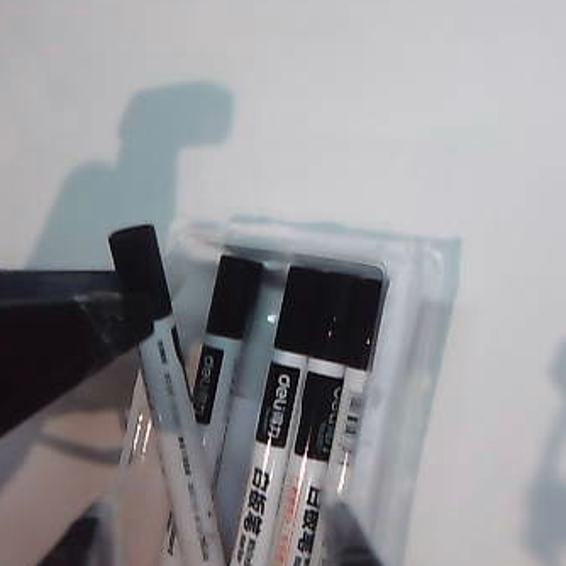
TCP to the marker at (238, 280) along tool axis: 0.18 m
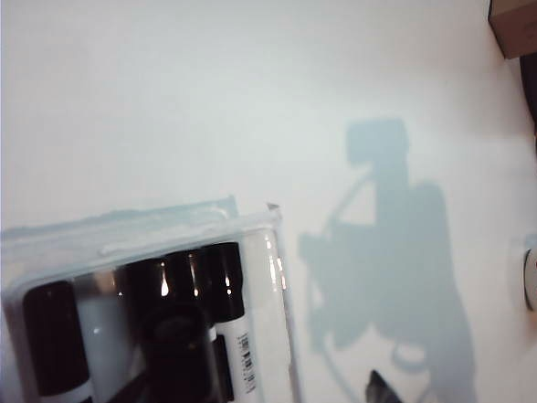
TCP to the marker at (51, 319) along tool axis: 0.03 m
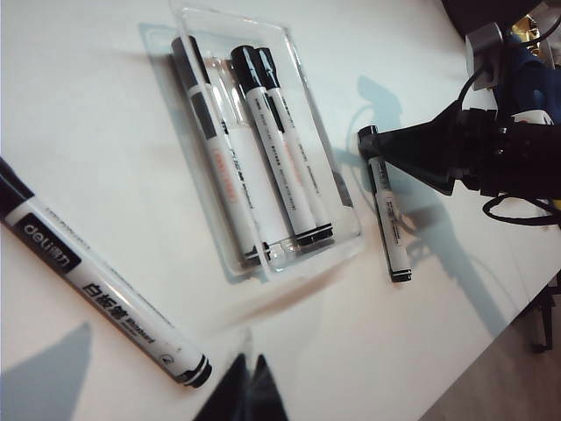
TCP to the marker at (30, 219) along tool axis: 0.07 m
